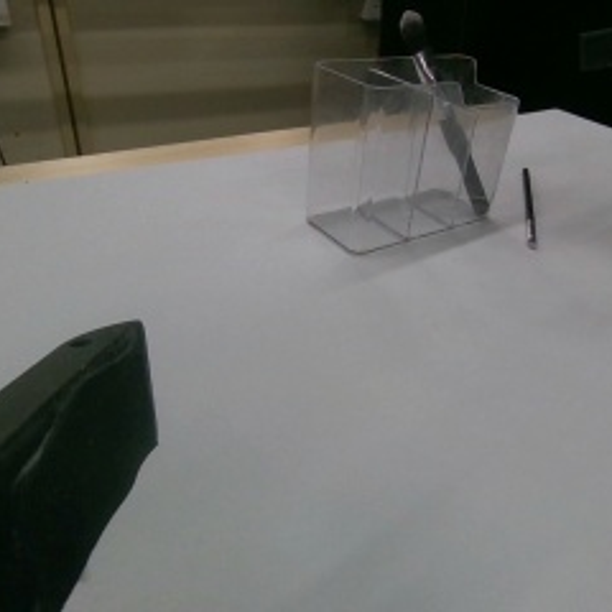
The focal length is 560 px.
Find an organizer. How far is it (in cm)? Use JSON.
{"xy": [409, 138], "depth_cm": 31.3}
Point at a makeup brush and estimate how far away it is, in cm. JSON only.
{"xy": [414, 31], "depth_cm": 35.0}
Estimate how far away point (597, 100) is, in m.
1.038
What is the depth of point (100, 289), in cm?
28.5
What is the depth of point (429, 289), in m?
0.316
